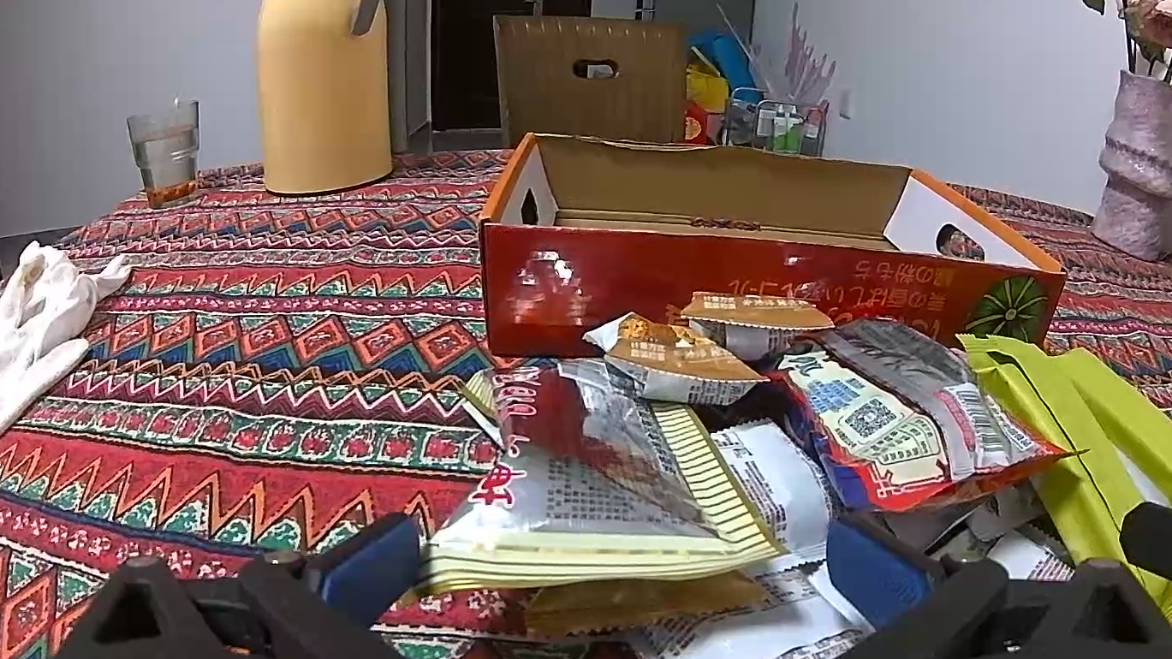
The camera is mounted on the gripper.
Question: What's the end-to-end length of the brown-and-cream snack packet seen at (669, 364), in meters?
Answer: 0.065m

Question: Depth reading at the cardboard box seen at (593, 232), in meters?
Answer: 0.283m

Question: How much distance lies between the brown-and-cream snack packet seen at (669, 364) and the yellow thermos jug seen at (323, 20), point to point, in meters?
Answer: 0.493m

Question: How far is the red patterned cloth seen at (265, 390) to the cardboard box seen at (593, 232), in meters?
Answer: 0.177m

